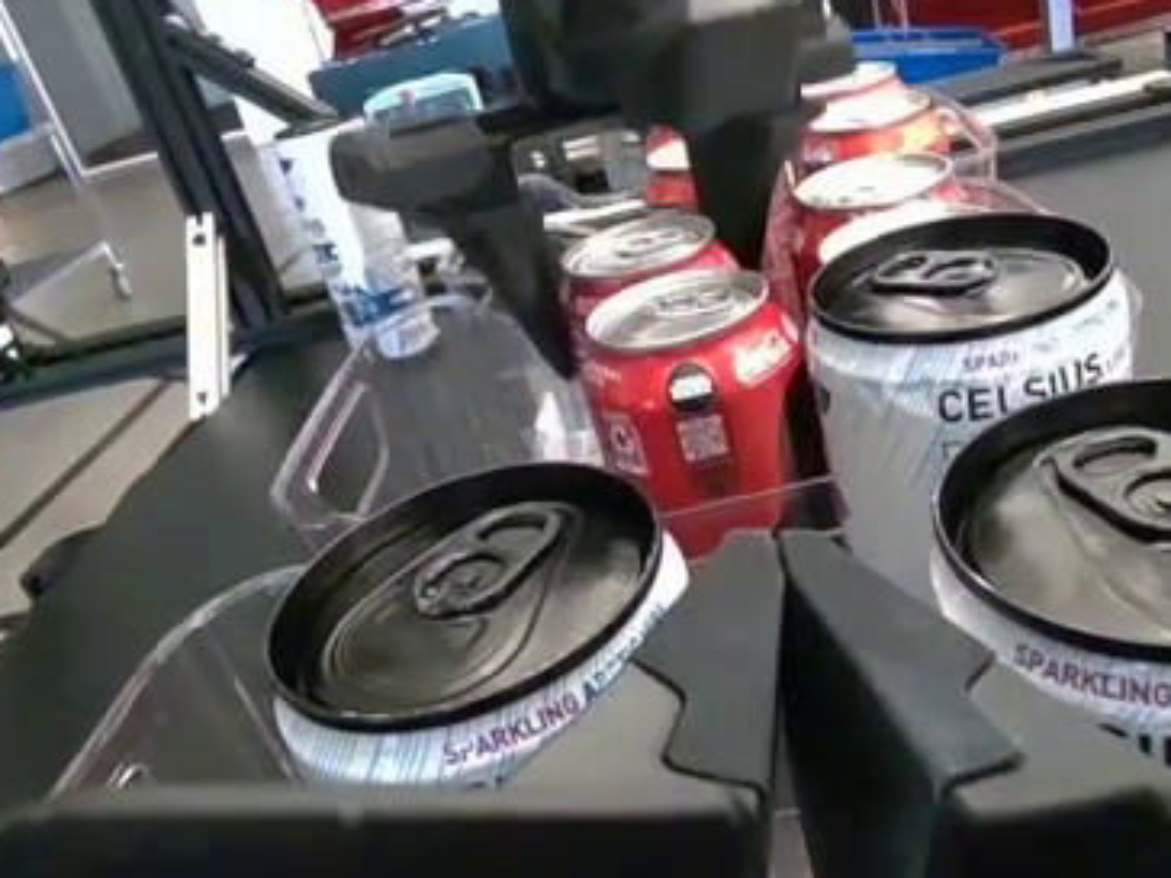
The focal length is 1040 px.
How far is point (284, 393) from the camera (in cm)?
68.9
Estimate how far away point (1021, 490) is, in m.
0.13
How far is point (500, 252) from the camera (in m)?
0.33
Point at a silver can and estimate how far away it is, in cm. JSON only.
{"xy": [969, 326], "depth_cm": 16.8}
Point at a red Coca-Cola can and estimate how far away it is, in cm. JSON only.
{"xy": [661, 246], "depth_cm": 34.8}
